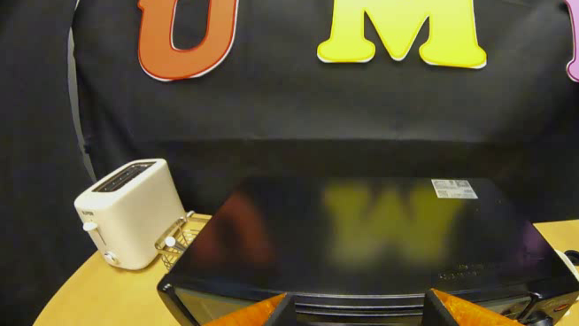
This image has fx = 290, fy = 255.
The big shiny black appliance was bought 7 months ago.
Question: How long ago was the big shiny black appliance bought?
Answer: It was bought 7 months ago.

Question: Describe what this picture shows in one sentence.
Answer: A shiny black appliance and a white toaster sit on a light wooden table in front of a black cloth with large colourful letters on it.

Question: Point x=421, y=220 and point x=410, y=154: which is further from the camera?
Answer: Point x=410, y=154

Question: which one is more distant point x=184, y=170 or point x=514, y=223
Answer: Point x=184, y=170

Question: What distance separates point x=410, y=154 from the black electric oven at x=367, y=241?
Answer: 36.3 centimetres

Question: Tell me which of point x=188, y=288 and the black electric oven at x=367, y=241 is more distant from the lens.
Answer: The black electric oven at x=367, y=241

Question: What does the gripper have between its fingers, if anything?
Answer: Nothing that can be seen

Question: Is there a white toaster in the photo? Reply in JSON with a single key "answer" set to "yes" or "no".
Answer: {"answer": "yes"}

